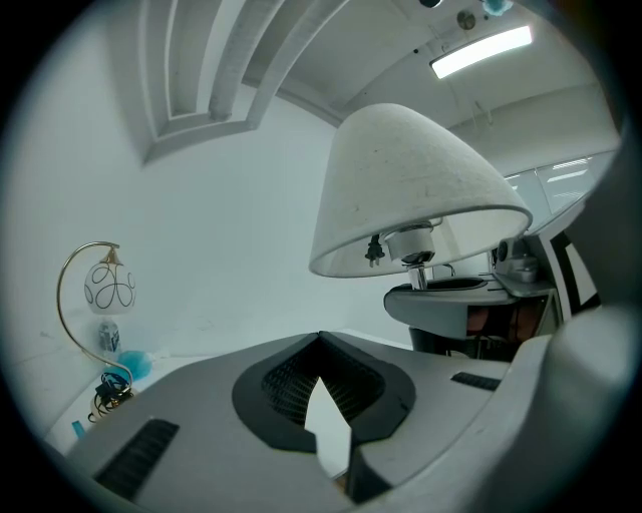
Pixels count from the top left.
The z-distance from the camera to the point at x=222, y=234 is 57.3 centimetres.
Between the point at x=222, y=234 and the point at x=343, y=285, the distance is 70.9 centimetres.
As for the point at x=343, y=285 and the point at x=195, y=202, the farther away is the point at x=343, y=285.
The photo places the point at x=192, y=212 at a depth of 50.7 centimetres.
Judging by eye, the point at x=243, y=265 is 61.0 centimetres from the camera.
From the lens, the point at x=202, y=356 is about 46.2 centimetres away.
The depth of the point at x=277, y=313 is 66.9 centimetres.
